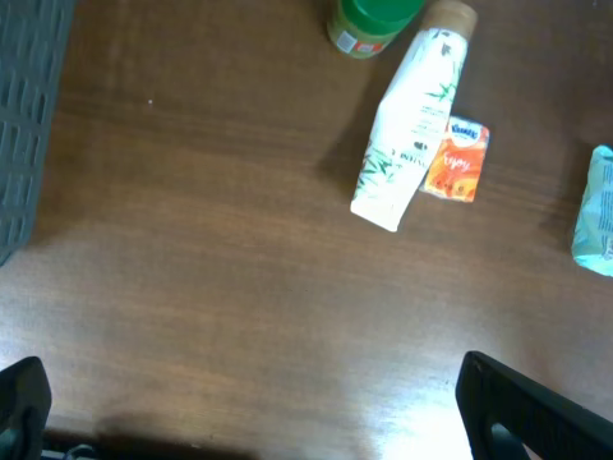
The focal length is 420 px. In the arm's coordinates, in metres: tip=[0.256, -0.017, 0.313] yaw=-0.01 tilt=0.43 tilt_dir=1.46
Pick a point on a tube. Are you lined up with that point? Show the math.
Tube: pixel (418, 100)
Spot straight below the gripper: (242, 256)
Error right in the image ≈ 0.163 m
Error up in the image ≈ 0.150 m
Image right, in the arm's axes = (cos(yaw), sin(yaw)) = (cos(-0.01), sin(-0.01)) = (1.000, -0.010)
Image up, in the arm's axes = (-sin(yaw), cos(yaw)) = (0.010, 1.000)
Move = error right × image right + error up × image up = 0.163 × (1.000, -0.010) + 0.150 × (0.010, 1.000) = (0.165, 0.148) m
New position = tip + move = (0.256, -0.017) + (0.165, 0.148) = (0.421, 0.131) m
Length of the move = √(0.165² + 0.148²) = 0.222 m
Lined up (within 0.02 m)? 0.222 ≥ 0.02, so no
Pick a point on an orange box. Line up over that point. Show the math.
Orange box: pixel (452, 178)
Spot straight below the gripper: (242, 256)
Error right in the image ≈ 0.202 m
Error up in the image ≈ 0.079 m
Image right, in the arm's axes = (cos(yaw), sin(yaw)) = (cos(-0.01), sin(-0.01)) = (1.000, -0.010)
Image up, in the arm's axes = (-sin(yaw), cos(yaw)) = (0.010, 1.000)
Move = error right × image right + error up × image up = 0.202 × (1.000, -0.010) + 0.079 × (0.010, 1.000) = (0.203, 0.077) m
New position = tip + move = (0.256, -0.017) + (0.203, 0.077) = (0.459, 0.060) m
Length of the move = √(0.203² + 0.077²) = 0.217 m
Lined up before the move (within 0.02 m)? 0.217 ≥ 0.02, so no
